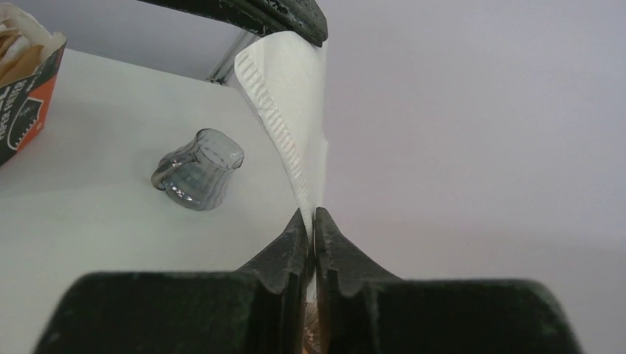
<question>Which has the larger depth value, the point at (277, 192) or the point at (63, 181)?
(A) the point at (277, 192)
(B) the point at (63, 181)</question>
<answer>A</answer>
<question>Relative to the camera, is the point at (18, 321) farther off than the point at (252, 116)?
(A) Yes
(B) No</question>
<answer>B</answer>
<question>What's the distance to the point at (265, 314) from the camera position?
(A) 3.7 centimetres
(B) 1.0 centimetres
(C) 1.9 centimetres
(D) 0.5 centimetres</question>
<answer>A</answer>
